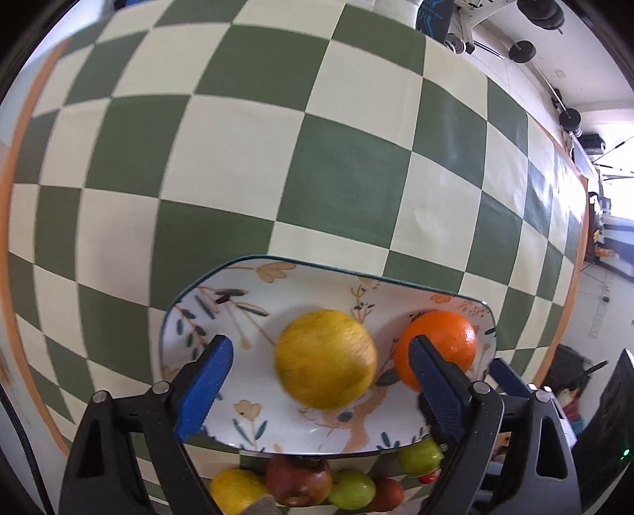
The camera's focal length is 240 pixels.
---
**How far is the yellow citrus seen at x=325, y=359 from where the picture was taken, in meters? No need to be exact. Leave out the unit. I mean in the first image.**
0.11

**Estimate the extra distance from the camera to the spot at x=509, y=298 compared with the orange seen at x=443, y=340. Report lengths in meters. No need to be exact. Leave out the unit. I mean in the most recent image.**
0.07

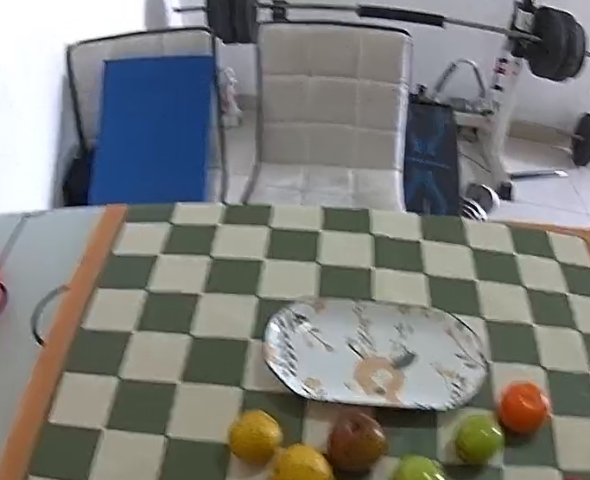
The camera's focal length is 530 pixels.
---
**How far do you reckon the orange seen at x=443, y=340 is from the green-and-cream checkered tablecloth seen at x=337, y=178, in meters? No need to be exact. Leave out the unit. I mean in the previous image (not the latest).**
0.12

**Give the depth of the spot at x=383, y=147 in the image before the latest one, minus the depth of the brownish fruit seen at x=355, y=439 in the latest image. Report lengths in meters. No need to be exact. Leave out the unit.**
-0.36

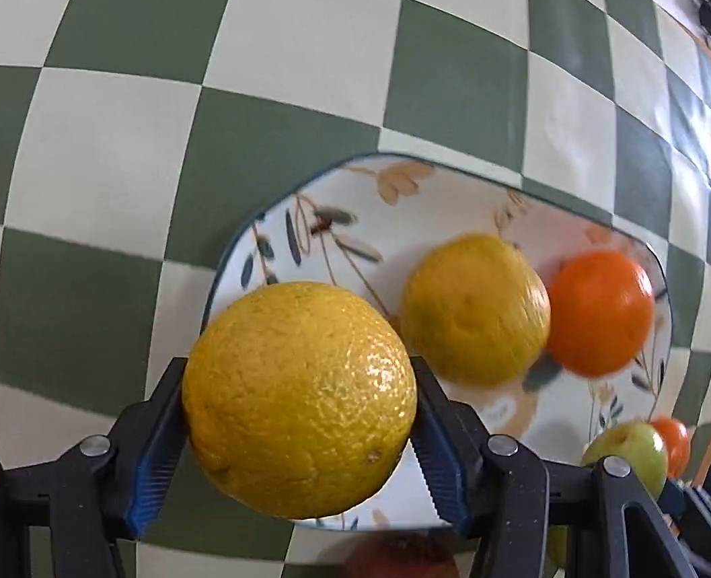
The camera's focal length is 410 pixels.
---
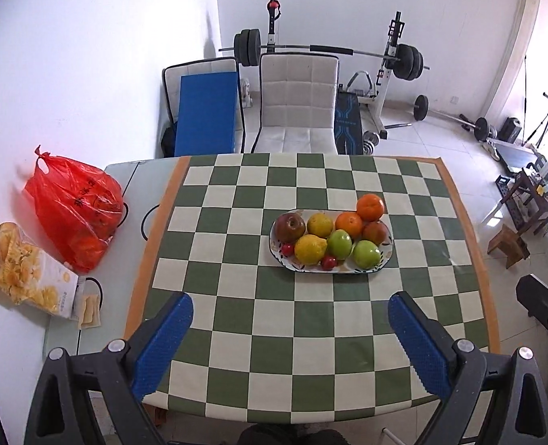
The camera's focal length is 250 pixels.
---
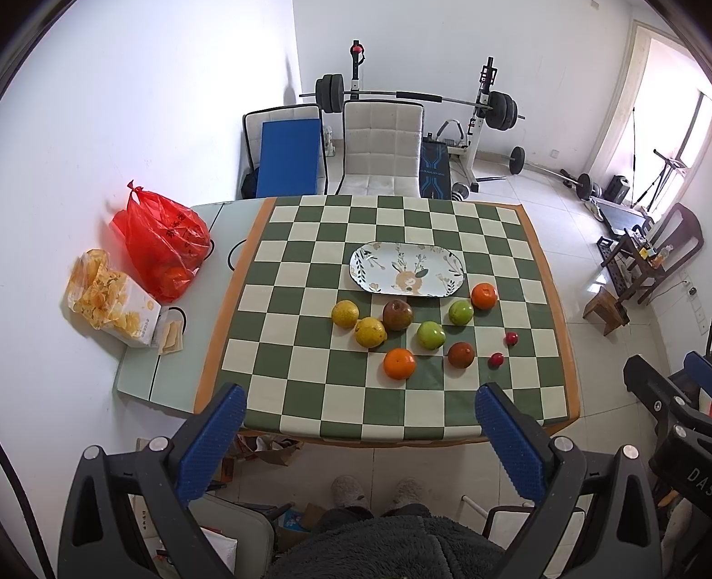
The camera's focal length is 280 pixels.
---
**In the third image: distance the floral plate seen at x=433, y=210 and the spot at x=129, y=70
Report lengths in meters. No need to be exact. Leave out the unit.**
0.14

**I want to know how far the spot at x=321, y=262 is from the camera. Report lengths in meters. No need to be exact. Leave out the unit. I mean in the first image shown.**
0.15

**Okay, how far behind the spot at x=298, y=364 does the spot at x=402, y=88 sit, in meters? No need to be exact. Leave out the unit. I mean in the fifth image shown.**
1.30

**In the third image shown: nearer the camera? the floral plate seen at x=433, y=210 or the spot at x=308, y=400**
spot at x=308, y=400

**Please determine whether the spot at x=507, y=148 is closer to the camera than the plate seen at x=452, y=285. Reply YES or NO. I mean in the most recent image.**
NO.

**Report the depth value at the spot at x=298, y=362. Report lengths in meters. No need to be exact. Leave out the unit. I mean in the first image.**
0.11

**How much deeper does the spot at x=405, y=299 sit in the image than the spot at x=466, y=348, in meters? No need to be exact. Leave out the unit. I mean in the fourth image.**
0.03

